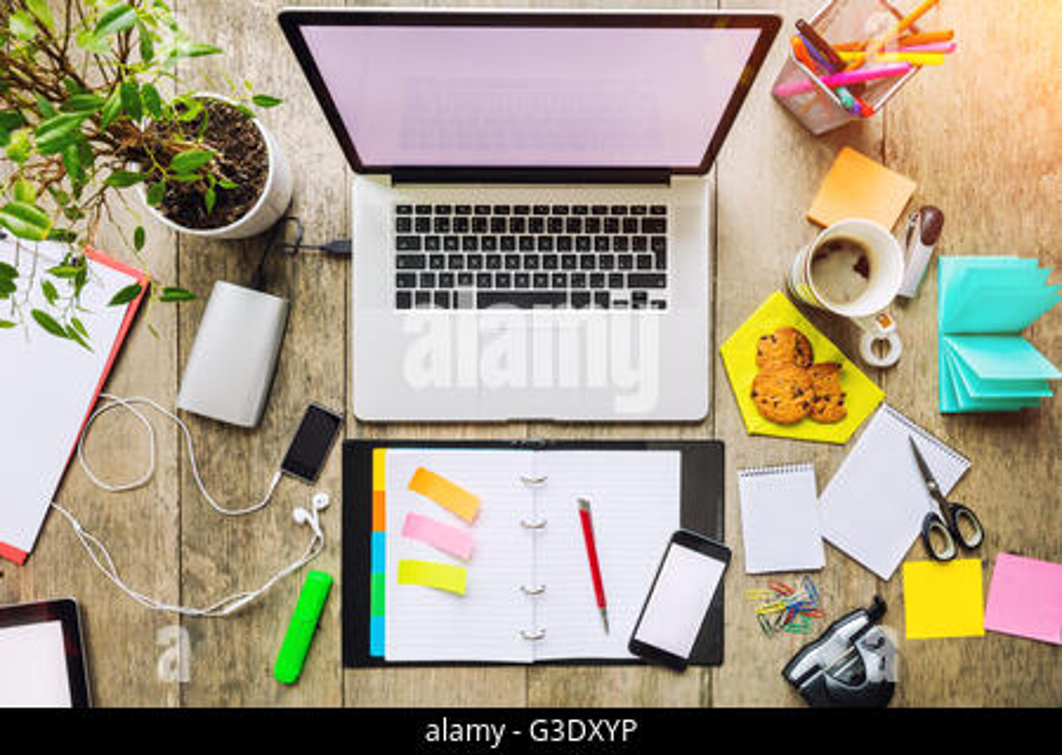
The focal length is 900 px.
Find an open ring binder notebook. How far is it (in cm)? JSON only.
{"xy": [513, 546], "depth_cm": 91.0}
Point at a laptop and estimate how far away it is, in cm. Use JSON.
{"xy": [529, 204], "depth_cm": 88.1}
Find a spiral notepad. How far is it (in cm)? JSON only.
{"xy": [886, 491], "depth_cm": 91.1}
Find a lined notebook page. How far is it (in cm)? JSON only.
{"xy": [484, 569], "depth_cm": 90.9}
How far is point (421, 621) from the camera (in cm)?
91.0
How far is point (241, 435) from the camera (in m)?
0.91
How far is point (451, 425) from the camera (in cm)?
90.9
